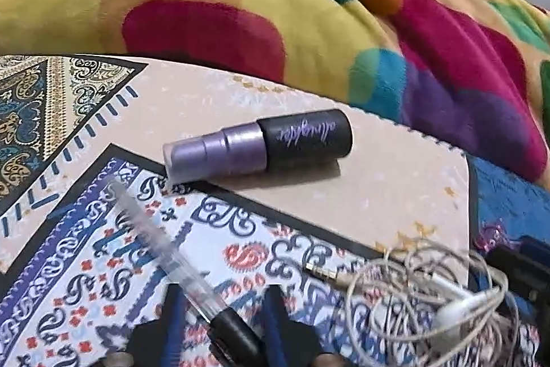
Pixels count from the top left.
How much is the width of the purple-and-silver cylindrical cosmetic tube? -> approx. 2.1 cm
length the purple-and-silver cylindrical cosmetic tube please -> approx. 8.4 cm
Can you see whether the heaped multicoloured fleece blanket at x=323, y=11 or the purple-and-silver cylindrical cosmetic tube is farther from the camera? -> the heaped multicoloured fleece blanket
